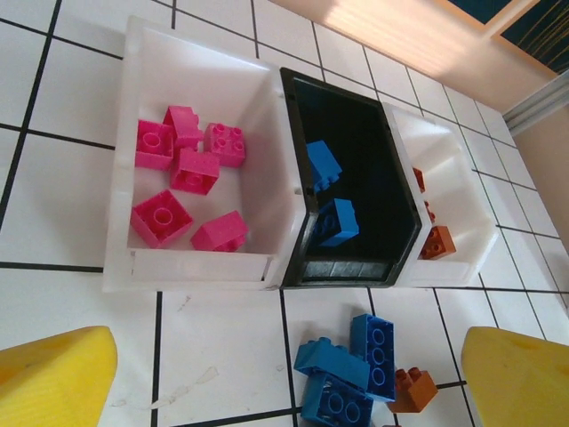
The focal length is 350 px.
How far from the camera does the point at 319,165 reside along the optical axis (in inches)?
13.28

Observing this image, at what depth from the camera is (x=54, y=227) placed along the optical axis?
232mm

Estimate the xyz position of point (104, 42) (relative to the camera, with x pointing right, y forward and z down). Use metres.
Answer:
(-0.162, 0.317, -0.158)

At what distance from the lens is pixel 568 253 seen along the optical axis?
63.7 cm

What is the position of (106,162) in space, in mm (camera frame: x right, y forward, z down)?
(-136, 269, -41)

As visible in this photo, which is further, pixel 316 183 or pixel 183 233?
pixel 316 183

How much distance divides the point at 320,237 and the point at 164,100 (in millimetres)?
184

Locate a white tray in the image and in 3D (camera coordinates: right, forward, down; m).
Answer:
(462,258), at (0.198, 0.384, 0.047)

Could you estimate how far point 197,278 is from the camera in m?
0.23

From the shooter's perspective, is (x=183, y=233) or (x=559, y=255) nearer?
(x=183, y=233)

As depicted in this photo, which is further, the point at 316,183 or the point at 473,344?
the point at 316,183

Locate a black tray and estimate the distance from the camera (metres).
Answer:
[356,271], 0.297 metres

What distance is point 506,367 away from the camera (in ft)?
0.25

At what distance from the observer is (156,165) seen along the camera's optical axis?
10.81 inches

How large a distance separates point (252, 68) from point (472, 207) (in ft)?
0.90

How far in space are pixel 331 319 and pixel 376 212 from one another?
0.357 ft

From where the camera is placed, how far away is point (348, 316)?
12.63 inches

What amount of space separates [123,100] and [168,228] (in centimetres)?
8.8

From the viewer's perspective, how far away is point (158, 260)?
214mm
